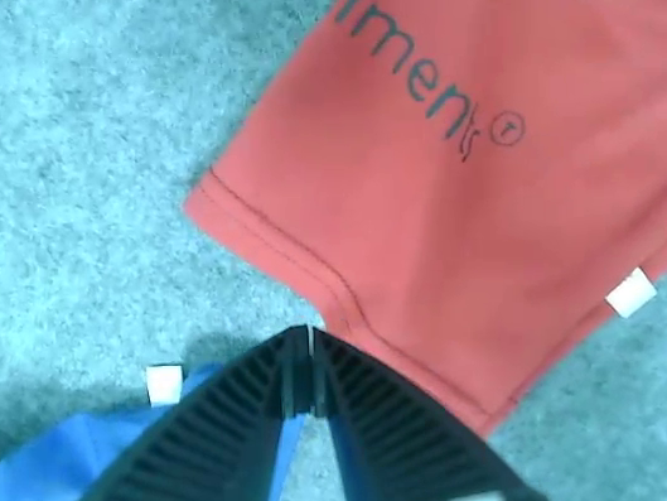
Guess how far the blue shirt at column 29, row 497 is from the lens. Answer in a sentence.
Answer:
The camera sees the blue shirt at column 29, row 497 at a depth of 20.7 cm.
Roughly how far is the white tag at column 164, row 381 from the blue shirt at column 29, row 497 in the actual scene? Answer in a sentence.
Answer:
Going straight from the white tag at column 164, row 381 to the blue shirt at column 29, row 497 covers 6.1 cm.
how far away is the red shirt at column 508, row 194 from the surface at column 15, row 374
Answer in a sentence.
Answer:
Taking depth into account, the surface at column 15, row 374 and the red shirt at column 508, row 194 are 19.5 cm apart.
How far is the white tag at column 164, row 381 from where the picture was taken? Answer in a sentence.
Answer:
The white tag at column 164, row 381 sits 21.5 cm from the camera.
Which one is more distant from the lens: the surface at column 15, row 374 or the surface at column 154, row 20? Answer in a sentence.
Answer:
Seen from the camera, of the surface at column 15, row 374 and the surface at column 154, row 20 the further one is the surface at column 15, row 374.
i need the depth for the red shirt at column 508, row 194
Answer in a sentence.
Answer:
The red shirt at column 508, row 194 is at a depth of 18.6 cm.
At what distance from the camera does the surface at column 440, row 304 appear? Answer in a sentence.
Answer:
From where the picture was taken, the surface at column 440, row 304 is about 19.8 cm away.
Can you tell how far the surface at column 274, row 8 is from the camera? Answer in a sentence.
Answer:
The camera is separated from the surface at column 274, row 8 by 17.3 cm.
